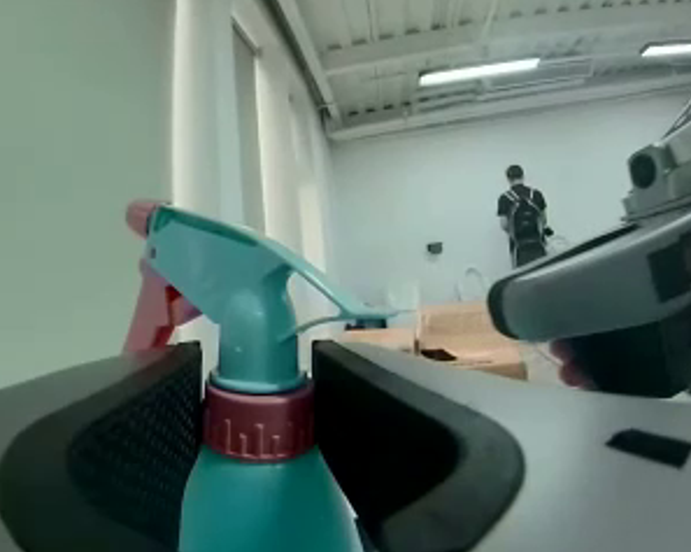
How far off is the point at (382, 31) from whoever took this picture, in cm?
260.0 cm
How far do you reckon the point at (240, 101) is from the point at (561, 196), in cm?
393.5 cm
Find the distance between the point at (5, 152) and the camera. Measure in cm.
47.1 cm
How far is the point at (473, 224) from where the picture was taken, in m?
4.163 m
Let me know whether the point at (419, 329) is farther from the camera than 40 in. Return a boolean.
True
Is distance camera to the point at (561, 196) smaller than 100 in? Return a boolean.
False
